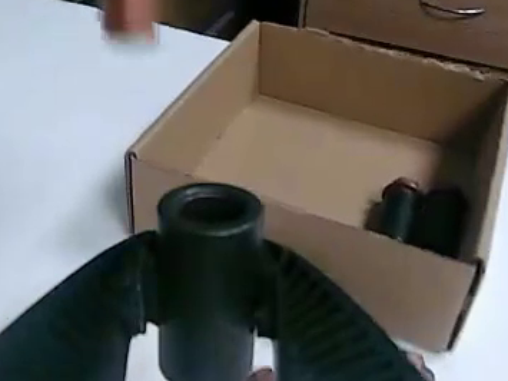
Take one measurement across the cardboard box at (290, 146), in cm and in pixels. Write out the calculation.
Physical size ≈ 15.1 cm
Endpoints: (175, 103), (492, 223)
Apparent size = √((492 − 175)² + (223 − 103)²) = 339 px
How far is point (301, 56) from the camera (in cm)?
39.0
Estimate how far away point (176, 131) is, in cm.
31.6
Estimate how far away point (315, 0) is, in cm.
119.1
